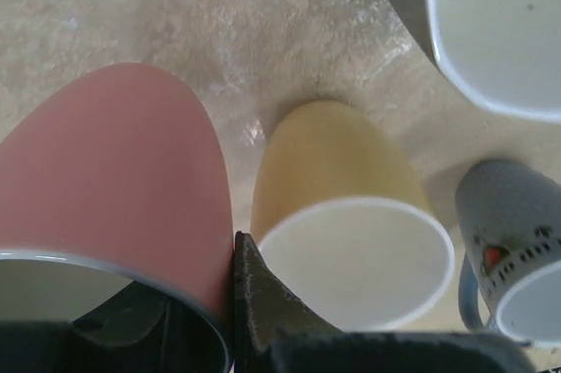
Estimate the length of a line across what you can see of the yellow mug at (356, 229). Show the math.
Real size: about 10.4 cm
Edges: (268, 142), (432, 305)
Size in the image = sqrt((432 - 268)^2 + (305 - 142)^2) = 231 px
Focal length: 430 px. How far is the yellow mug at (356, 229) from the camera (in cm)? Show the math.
Depth = focal length * real size / size in the image = 430 * 10.4 / 231 = 19.4 cm
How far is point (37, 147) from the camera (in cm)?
10.6
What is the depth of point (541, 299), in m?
0.200
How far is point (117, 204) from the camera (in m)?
0.093
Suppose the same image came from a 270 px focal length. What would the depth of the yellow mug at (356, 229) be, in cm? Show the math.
Depth = focal length * real size / size in the image = 270 * 10.4 / 231 = 12.2 cm
